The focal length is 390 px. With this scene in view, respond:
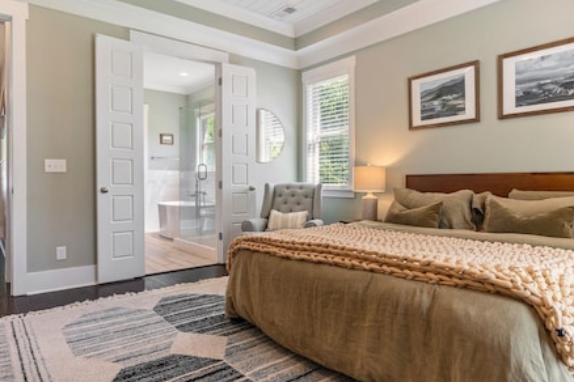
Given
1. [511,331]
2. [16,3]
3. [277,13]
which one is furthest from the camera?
[277,13]

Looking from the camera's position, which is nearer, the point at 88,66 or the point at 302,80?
the point at 88,66

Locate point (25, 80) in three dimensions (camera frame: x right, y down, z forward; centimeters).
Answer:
(-226, -97, 358)

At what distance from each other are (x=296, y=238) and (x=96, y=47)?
288 cm

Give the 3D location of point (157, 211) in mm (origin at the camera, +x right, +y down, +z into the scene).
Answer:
(-2351, 371, 7423)

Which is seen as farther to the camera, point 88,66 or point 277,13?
point 277,13

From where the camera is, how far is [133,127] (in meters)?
4.07

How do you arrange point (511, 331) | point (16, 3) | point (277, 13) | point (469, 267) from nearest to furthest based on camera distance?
point (511, 331), point (469, 267), point (16, 3), point (277, 13)

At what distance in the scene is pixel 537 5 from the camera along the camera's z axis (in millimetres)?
2959

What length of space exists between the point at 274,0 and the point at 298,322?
3547 mm

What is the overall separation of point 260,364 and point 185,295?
4.89ft

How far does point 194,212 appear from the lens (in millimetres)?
6402

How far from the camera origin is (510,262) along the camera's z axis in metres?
1.66

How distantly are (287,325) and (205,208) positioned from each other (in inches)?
165

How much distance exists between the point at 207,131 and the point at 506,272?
569 cm

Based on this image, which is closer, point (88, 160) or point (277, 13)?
point (88, 160)

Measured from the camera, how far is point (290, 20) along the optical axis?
4826 mm

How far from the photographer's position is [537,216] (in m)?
2.42

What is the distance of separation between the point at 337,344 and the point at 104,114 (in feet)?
10.5

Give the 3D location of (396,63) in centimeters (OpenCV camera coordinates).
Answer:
(117, -136, 406)

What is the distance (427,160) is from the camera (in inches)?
150

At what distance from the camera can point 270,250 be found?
7.90 ft

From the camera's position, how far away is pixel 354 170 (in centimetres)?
421
